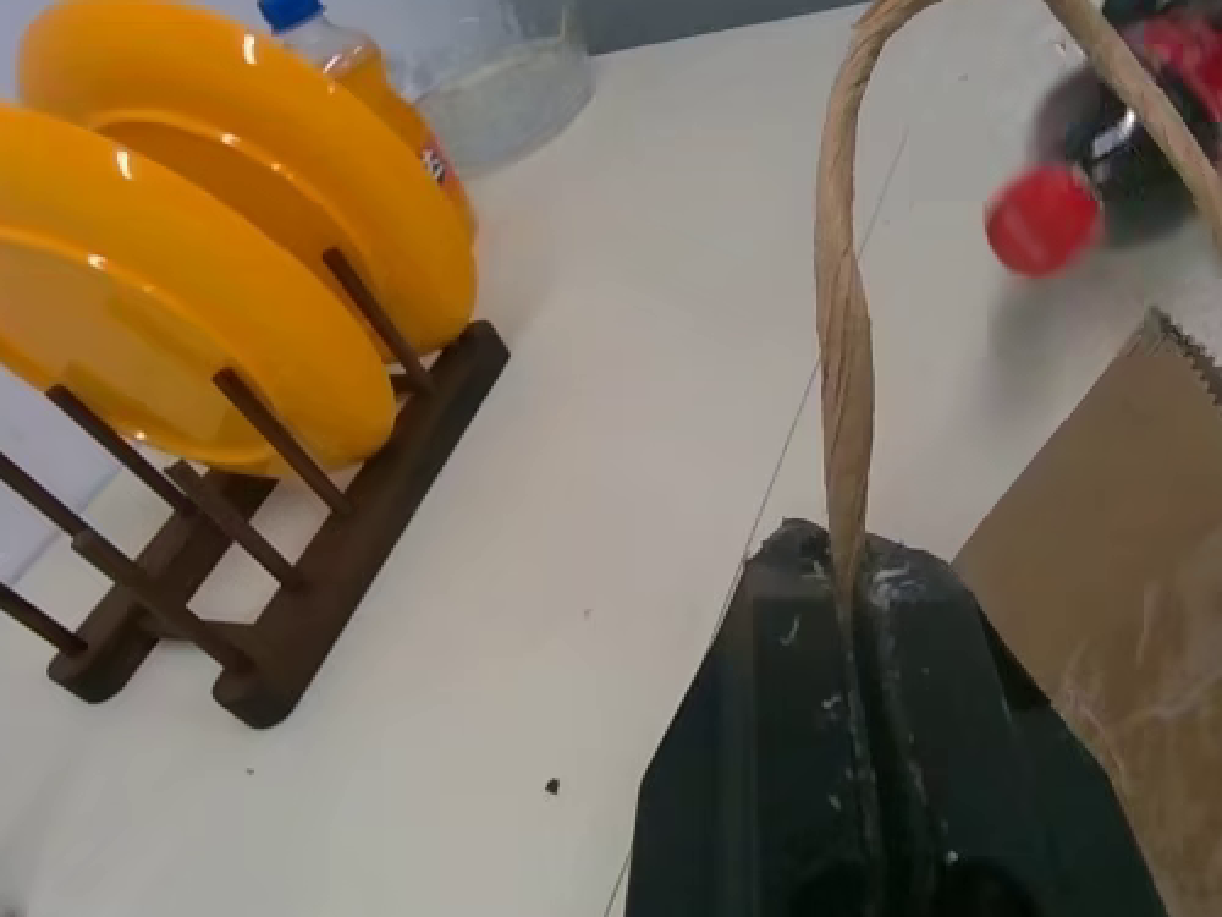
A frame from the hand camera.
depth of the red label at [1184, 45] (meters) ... 0.283
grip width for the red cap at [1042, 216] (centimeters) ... 3.4
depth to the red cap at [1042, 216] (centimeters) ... 30.5
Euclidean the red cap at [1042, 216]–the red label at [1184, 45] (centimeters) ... 6.2
